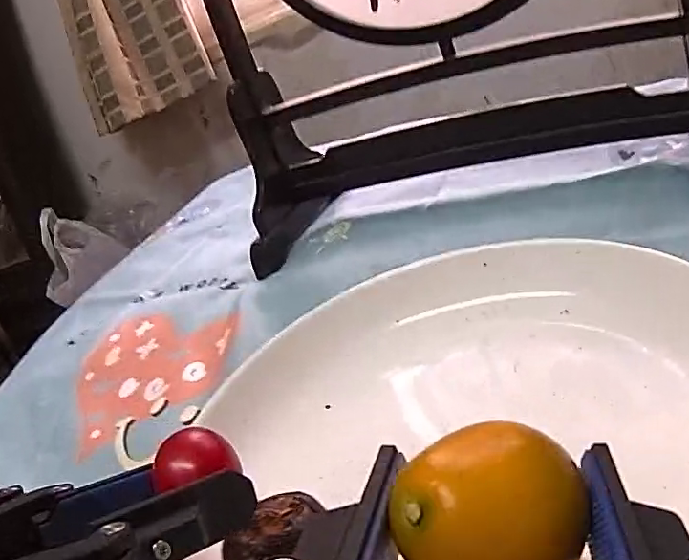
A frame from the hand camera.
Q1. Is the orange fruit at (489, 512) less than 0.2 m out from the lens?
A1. Yep.

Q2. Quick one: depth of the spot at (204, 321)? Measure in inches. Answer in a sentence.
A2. The spot at (204, 321) has a depth from the camera of 16.7 in.

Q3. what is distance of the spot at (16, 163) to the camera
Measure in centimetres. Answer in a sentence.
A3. Looking through the camera, the spot at (16, 163) is about 140.8 cm away.

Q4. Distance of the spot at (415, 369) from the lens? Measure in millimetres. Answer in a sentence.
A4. The spot at (415, 369) lies at roughly 283 mm from the camera.

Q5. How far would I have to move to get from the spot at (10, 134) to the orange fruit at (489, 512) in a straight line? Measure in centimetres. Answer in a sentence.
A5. From the spot at (10, 134) to the orange fruit at (489, 512) it is 167.3 cm.

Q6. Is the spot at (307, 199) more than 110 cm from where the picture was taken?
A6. Nope.

